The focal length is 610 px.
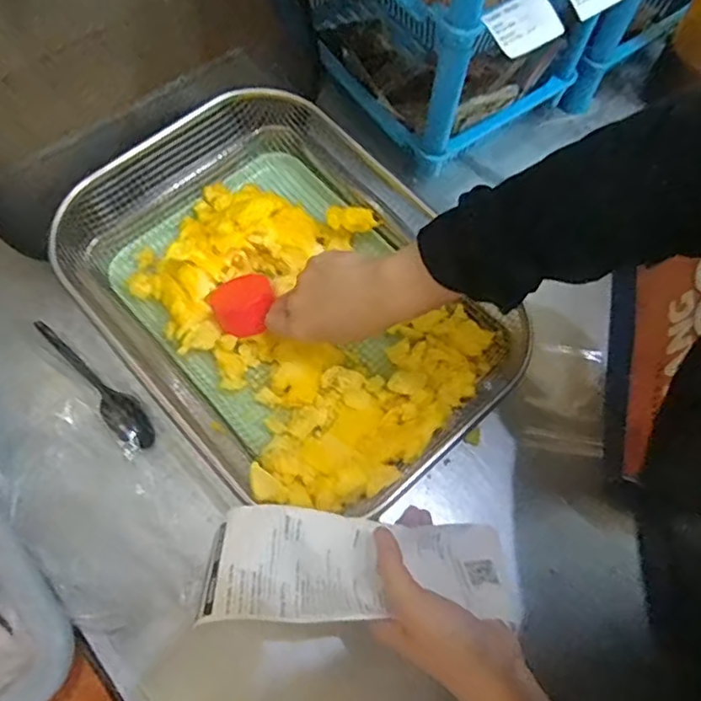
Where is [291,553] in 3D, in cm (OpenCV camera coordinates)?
(-3.8, 13.1, 39.7)

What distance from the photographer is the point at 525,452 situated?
0.524m

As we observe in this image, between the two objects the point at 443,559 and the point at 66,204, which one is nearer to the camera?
the point at 443,559

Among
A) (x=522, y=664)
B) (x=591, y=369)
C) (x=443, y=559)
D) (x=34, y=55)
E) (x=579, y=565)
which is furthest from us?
(x=34, y=55)

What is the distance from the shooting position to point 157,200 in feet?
1.880

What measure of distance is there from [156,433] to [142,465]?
32 mm

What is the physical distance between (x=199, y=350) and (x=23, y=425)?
0.153 metres

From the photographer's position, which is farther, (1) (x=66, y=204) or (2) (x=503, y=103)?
(2) (x=503, y=103)

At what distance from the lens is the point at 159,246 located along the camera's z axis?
567 mm

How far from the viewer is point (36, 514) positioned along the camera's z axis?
1.464 feet

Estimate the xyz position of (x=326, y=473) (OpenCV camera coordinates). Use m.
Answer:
(-0.019, 0.095, 0.473)

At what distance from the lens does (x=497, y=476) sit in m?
0.515

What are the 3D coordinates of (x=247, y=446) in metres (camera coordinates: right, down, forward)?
(-0.083, 0.077, 0.496)

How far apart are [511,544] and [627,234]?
0.256 meters

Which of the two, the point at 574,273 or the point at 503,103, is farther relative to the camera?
the point at 503,103

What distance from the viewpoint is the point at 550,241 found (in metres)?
0.386

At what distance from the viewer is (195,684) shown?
444 mm

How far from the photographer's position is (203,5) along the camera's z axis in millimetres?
697

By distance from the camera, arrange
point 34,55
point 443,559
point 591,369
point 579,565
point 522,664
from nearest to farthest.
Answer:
point 522,664
point 443,559
point 579,565
point 591,369
point 34,55

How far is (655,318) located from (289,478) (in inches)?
12.91

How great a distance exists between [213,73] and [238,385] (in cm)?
36.8

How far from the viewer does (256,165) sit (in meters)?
0.598

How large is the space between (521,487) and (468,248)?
22.5cm
